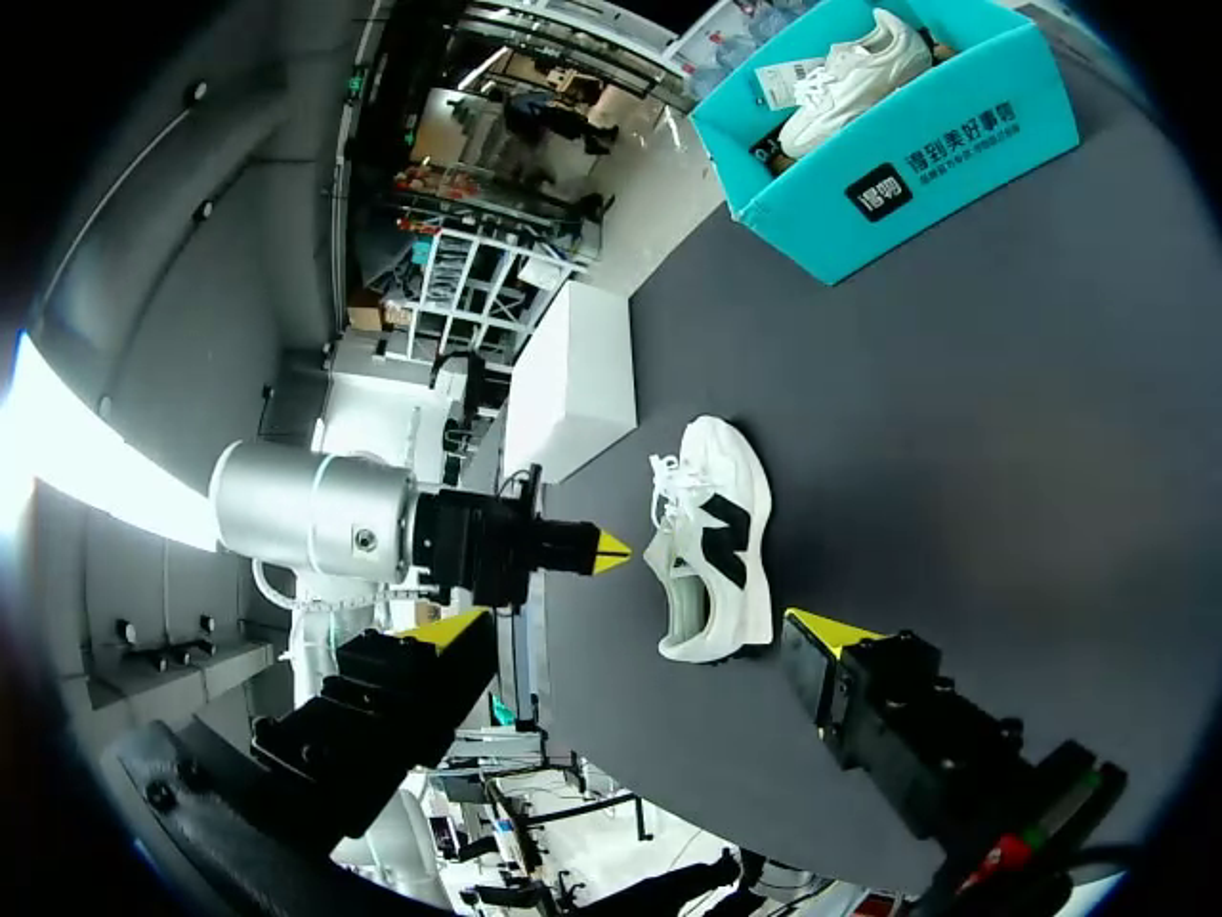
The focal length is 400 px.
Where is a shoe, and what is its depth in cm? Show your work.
Location: (711, 491)
Edges: (655, 540), (760, 538)
Apparent span = √((760 - 655)² + (540 - 538)²) = 105 px
True span ≈ 11.6 cm
Depth = focal length × true span / apparent span = 400 × 11.6 / 105 = 44.2 cm
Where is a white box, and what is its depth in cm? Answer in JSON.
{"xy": [569, 390], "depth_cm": 64.8}
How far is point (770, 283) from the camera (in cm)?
47.0
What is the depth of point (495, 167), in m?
3.948
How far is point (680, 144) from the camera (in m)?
2.245
